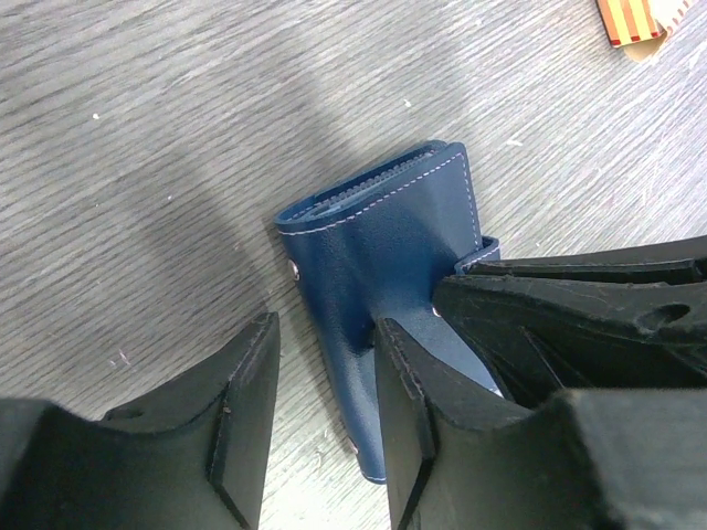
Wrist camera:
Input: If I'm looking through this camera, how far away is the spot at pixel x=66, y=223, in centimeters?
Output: About 11.2 cm from the camera.
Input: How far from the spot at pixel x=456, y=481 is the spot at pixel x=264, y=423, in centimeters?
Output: 7.0 cm or so.
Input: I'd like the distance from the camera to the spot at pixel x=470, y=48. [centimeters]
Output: I'd estimate 17.7 cm.
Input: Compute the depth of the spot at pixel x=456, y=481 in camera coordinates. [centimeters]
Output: It's roughly 5.4 cm from the lens.
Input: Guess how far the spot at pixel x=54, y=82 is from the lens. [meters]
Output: About 0.105 m.
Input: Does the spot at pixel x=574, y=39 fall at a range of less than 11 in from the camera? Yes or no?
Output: Yes.
